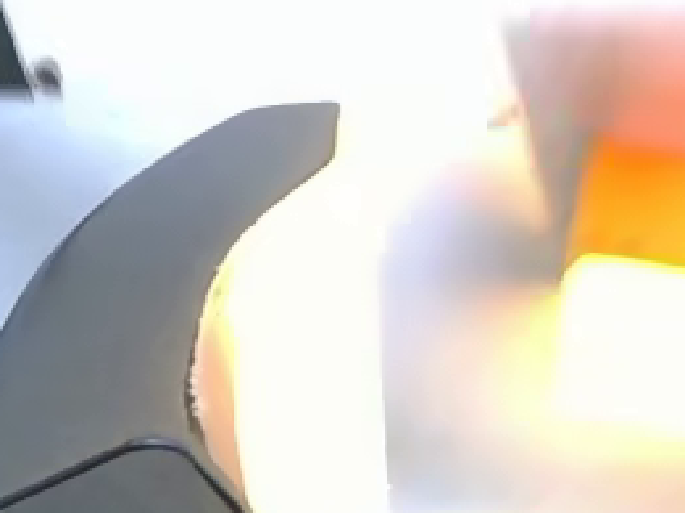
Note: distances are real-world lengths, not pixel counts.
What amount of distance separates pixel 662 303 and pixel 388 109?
7.7cm

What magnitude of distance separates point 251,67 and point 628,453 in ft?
0.464

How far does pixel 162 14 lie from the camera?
0.230 meters

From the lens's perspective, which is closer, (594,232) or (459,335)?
(594,232)

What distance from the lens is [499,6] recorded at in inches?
8.10

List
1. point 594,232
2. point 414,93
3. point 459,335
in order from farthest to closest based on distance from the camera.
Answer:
point 459,335 > point 414,93 > point 594,232

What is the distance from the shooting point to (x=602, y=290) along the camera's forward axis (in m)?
0.184

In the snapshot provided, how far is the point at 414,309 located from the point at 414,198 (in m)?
0.035

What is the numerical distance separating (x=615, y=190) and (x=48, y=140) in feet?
0.471

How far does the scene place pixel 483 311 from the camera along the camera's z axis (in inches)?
10.11

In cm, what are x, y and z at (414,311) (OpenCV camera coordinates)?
(1.9, 1.4, 26.4)

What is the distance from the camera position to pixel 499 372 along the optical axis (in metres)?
0.268

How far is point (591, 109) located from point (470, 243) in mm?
47

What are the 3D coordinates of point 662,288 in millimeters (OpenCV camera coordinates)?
(56, 5, 181)

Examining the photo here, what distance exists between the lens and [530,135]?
0.223 m

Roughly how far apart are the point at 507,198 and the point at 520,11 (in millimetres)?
46

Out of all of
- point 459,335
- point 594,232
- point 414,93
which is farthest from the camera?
point 459,335

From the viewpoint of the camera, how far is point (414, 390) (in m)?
0.281

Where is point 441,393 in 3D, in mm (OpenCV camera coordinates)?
(27, 37, 279)

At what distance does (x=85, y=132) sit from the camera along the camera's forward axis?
10.17 inches

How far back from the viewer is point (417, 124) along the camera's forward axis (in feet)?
0.751

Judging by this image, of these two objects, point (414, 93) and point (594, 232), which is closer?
point (594, 232)
